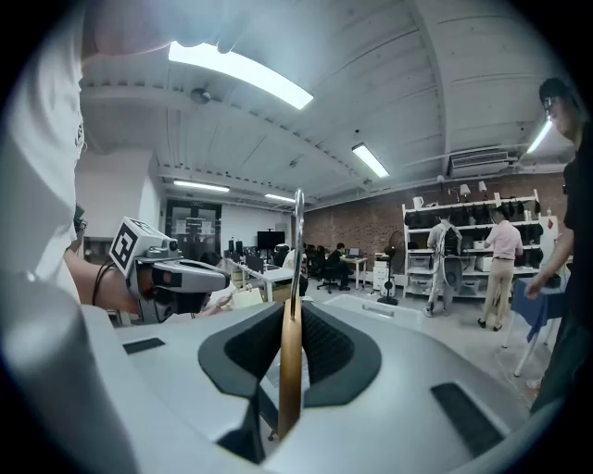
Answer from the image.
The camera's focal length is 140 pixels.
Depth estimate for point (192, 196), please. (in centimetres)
Approx. 342.4 centimetres
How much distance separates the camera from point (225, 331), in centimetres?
Approx. 6.2 centimetres
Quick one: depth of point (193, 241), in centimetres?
Approx. 394.9 centimetres
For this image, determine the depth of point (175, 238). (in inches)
Approx. 141.7 inches
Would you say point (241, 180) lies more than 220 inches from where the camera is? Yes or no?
No
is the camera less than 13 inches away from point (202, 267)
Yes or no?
Yes
